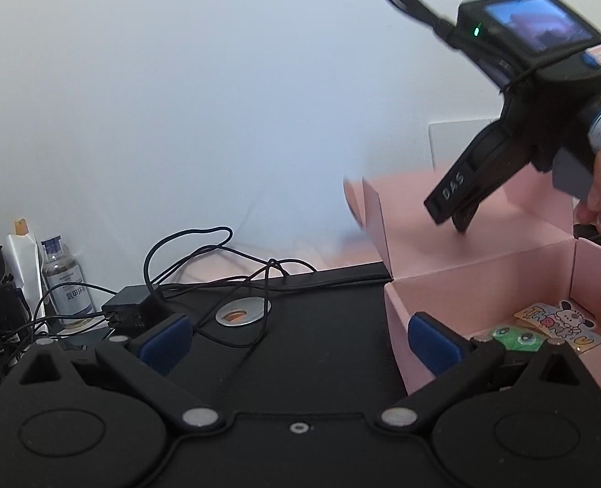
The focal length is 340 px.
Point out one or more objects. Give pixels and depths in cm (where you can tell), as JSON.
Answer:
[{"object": "clear bottle", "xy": [75, 303]}, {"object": "black bench", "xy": [322, 328], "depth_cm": 29.3}, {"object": "black adapter", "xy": [129, 301], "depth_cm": 34.0}, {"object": "cartoon dog", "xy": [558, 321], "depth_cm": 19.5}]

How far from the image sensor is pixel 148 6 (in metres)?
0.36

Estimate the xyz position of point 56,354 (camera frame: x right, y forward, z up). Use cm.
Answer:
(-6.9, 7.4, -3.2)

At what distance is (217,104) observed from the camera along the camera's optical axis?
0.39 m

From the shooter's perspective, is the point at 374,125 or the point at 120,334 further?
the point at 374,125

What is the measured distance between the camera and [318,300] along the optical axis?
1.131 feet

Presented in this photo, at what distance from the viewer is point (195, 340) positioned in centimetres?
30.6

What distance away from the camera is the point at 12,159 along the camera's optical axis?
17.09 inches

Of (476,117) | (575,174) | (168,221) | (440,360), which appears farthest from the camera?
(168,221)

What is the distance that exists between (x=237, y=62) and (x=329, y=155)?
16.6 centimetres

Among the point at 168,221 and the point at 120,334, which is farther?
the point at 168,221

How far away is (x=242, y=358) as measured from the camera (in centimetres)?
26.7

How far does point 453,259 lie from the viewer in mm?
221

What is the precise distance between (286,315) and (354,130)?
0.23m

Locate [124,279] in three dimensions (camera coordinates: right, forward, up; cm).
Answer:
(-27.0, 47.2, -5.6)

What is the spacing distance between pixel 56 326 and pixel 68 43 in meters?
0.46

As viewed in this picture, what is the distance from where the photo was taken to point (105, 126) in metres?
0.41
